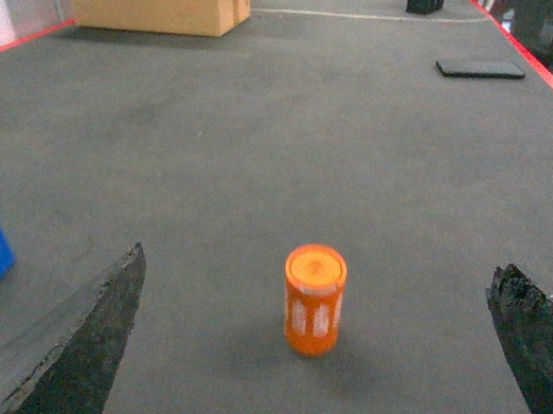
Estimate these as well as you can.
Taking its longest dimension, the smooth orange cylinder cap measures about 9.3 centimetres.
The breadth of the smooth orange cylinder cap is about 4.2 centimetres.
